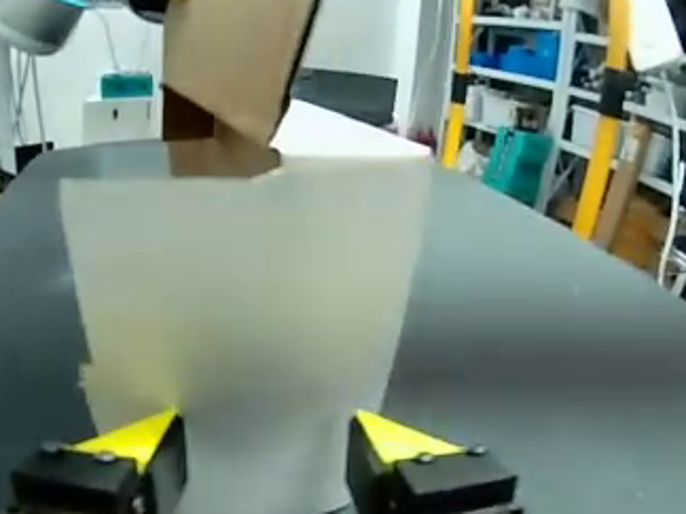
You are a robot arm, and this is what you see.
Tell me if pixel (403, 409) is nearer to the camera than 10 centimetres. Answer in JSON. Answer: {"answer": false}
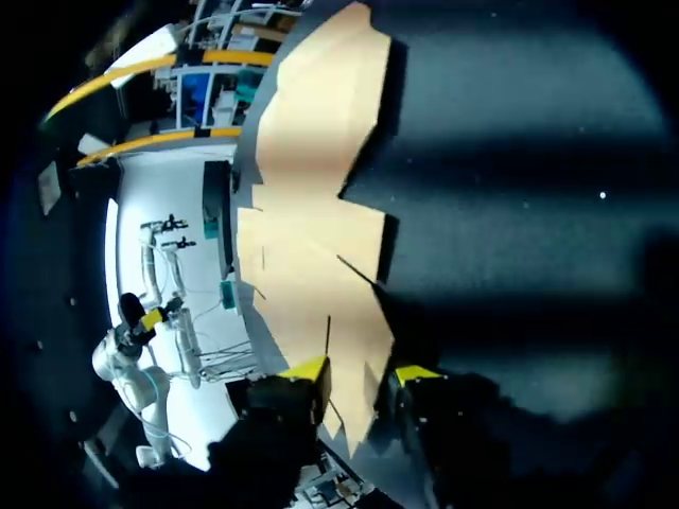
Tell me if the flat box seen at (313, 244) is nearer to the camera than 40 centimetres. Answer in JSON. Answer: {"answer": true}
